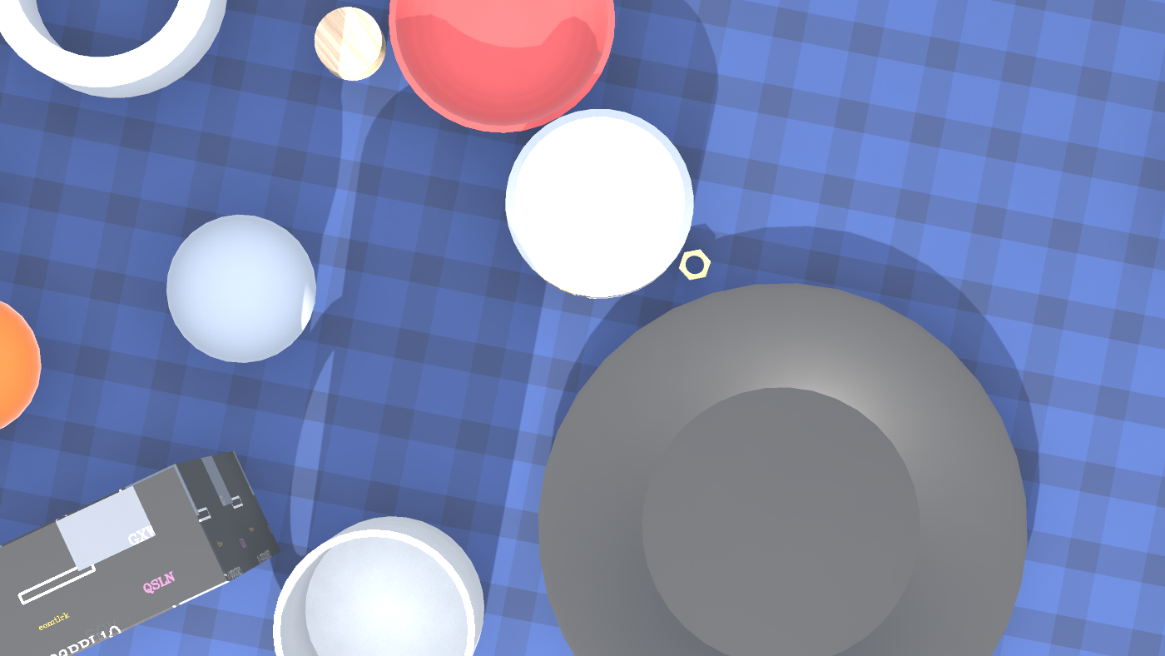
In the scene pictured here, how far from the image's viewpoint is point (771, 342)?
127.8cm

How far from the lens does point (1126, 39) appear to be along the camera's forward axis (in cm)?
129.1

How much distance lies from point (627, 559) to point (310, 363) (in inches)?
6.77

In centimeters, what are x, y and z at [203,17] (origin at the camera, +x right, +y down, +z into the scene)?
(-16.9, -13.8, 124.3)

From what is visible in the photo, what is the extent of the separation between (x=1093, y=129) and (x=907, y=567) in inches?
8.65

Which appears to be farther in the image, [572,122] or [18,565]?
[572,122]

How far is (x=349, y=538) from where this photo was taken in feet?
3.86

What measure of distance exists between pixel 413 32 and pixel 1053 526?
372 mm

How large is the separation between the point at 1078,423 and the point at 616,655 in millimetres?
238

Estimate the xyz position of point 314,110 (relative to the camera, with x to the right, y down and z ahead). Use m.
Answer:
(-0.124, -0.101, 1.291)

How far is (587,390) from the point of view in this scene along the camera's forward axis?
127.4 cm

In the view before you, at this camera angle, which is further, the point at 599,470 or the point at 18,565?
the point at 599,470

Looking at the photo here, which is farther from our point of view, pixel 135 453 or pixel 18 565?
pixel 135 453

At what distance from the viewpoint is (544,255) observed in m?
1.25

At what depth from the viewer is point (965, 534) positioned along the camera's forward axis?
1.28 m

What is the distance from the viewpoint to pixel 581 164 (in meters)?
1.25

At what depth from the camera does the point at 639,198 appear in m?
1.25
